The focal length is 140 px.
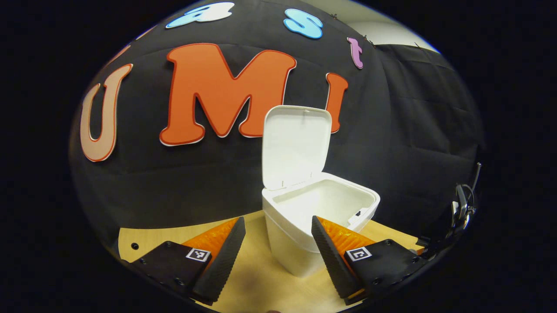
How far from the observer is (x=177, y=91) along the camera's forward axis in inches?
8.79

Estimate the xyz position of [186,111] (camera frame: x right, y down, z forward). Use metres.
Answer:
(-0.217, -0.130, 0.260)

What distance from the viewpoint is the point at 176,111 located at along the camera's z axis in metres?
0.244

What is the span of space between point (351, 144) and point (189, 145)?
0.676m

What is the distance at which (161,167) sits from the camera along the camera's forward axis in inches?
10.51

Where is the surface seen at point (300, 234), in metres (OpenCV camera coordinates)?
(0.032, 0.123, 0.175)

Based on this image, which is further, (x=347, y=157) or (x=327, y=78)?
(x=347, y=157)

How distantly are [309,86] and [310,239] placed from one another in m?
0.496

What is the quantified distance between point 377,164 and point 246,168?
2.301 feet

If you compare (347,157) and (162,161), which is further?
(347,157)

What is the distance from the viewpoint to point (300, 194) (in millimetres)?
306

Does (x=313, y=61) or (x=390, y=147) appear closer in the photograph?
(x=313, y=61)

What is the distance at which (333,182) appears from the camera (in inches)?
12.54

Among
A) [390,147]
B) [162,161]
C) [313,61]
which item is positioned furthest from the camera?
[390,147]

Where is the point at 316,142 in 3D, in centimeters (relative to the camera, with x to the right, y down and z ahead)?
(9.1, -4.8, 32.2)

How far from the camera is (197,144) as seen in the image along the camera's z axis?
1.023 ft

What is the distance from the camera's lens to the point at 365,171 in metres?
0.664

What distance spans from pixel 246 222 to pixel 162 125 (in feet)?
1.427

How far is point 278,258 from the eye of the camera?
0.933 ft

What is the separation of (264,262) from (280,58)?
0.679 meters

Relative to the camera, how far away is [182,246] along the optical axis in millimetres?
62

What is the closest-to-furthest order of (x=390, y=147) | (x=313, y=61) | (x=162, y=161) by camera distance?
(x=162, y=161), (x=313, y=61), (x=390, y=147)

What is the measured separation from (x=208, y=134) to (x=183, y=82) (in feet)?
0.566
